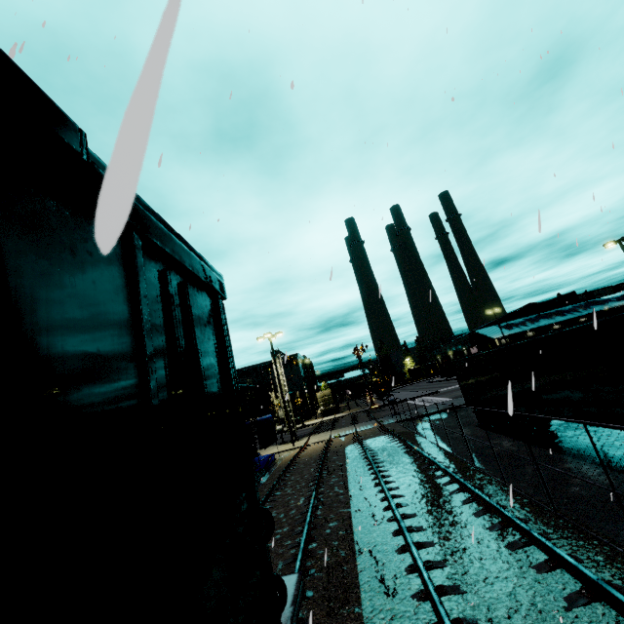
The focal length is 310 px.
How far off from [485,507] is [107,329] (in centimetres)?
870

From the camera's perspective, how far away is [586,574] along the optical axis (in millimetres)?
4305

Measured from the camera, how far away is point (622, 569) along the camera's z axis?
14.9 feet

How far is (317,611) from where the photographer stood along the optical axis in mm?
5285

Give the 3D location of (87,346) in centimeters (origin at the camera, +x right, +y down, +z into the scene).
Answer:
(-99, 15, 137)

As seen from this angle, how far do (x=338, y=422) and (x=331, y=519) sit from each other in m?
30.9

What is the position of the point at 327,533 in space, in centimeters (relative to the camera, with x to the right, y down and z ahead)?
(40, 581, 817)

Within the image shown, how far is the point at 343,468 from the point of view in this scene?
48.9 feet

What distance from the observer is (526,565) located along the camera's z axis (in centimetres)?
511

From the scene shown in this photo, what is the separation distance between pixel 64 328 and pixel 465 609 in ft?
20.5

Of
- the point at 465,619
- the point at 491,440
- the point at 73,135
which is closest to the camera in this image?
the point at 73,135

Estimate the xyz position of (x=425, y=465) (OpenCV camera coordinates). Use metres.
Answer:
(4.24, 5.73, 11.63)

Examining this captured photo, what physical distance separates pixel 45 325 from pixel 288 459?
72.2ft

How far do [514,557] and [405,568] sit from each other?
1.89 metres

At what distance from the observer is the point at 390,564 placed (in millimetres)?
6148

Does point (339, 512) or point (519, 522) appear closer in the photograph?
point (519, 522)

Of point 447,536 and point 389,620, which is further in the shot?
point 447,536

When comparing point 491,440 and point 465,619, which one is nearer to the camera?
point 465,619

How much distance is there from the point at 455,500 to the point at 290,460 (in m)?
12.4

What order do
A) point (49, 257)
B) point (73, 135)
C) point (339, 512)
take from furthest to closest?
point (339, 512) → point (73, 135) → point (49, 257)

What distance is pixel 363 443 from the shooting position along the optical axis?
19547 millimetres

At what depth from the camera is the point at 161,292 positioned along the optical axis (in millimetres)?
2148

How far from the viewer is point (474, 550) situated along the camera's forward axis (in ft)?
19.3
